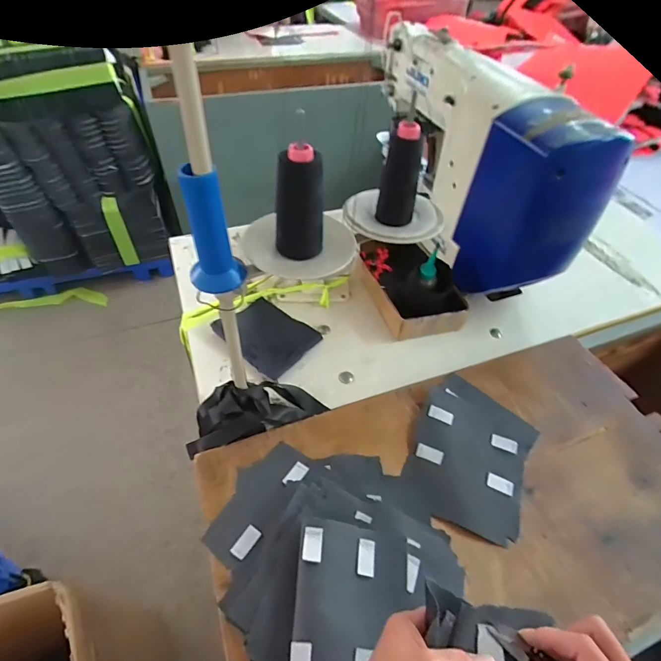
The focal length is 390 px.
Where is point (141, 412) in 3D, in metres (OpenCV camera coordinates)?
(-0.744, 0.322, 1.541)

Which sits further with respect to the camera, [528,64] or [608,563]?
[528,64]

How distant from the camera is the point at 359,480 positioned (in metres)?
0.55

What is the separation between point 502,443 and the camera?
601mm

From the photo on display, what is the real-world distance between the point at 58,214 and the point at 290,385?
1.61 m

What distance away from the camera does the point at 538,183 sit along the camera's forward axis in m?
0.58

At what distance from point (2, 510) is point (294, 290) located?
4.599 feet

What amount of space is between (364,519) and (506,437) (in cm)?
26.8

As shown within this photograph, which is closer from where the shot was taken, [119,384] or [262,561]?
[262,561]

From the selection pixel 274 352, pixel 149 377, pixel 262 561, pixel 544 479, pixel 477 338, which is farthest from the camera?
pixel 149 377

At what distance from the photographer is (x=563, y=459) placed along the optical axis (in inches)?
22.88

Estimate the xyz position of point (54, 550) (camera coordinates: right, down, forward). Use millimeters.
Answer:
(-946, 753, 1342)

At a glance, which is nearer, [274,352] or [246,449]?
[246,449]

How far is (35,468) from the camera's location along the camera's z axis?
145.6 centimetres

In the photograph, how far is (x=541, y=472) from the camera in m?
0.57

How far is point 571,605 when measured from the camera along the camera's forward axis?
1.545 feet

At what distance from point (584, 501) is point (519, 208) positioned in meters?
0.44

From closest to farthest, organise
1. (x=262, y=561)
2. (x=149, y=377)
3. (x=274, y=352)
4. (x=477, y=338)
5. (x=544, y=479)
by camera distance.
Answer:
1. (x=262, y=561)
2. (x=544, y=479)
3. (x=274, y=352)
4. (x=477, y=338)
5. (x=149, y=377)

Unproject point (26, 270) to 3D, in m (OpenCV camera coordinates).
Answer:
(-1.348, -0.265, 1.735)

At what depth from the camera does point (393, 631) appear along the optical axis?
0.936 feet

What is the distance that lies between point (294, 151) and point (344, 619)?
481mm

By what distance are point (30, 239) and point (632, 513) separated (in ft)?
7.09

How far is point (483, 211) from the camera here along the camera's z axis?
0.69 m
